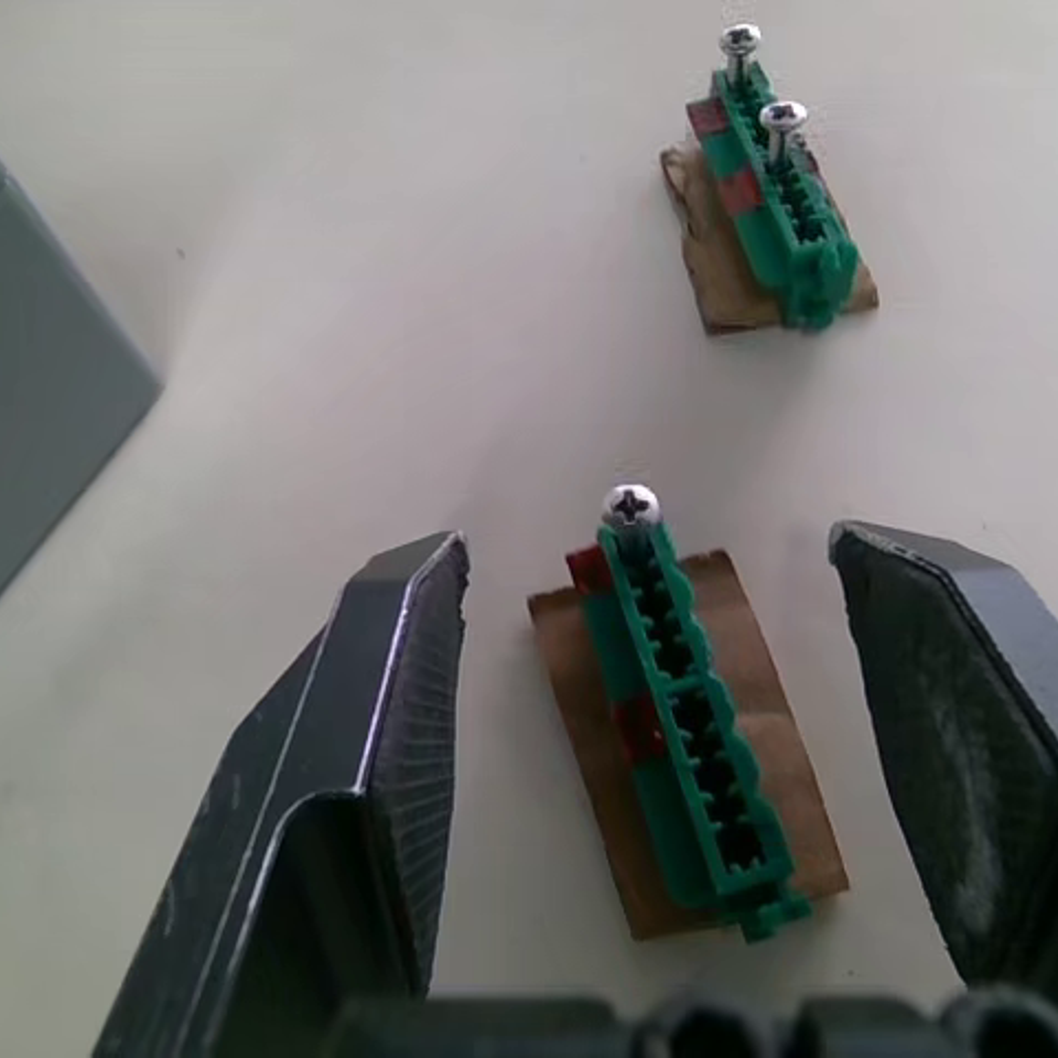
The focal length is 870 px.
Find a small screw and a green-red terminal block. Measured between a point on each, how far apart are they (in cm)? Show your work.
Small screw: at (743, 38), depth: about 13.2 cm
Green-red terminal block: at (717, 836), depth: about 8.6 cm
Gap across the image: about 10.6 cm
Depth gap = 13.2 - 8.6 = 4.6 cm
Total distance = sqrt(gap across the image^2 + depth gap^2) = sqrt(10.6^2 + 4.6^2) = 11.6 cm
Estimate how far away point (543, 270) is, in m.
0.14
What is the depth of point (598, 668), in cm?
10.2
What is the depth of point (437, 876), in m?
0.08
